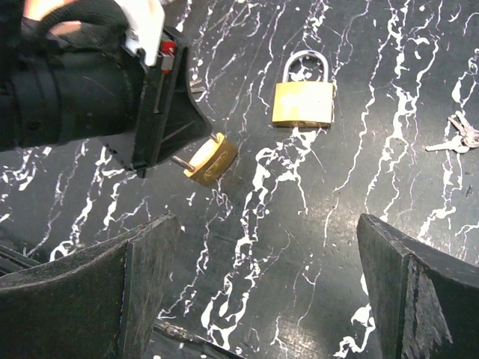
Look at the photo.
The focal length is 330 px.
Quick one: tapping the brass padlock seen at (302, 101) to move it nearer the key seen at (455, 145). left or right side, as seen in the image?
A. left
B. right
A
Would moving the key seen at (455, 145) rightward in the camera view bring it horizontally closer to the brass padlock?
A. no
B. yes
A
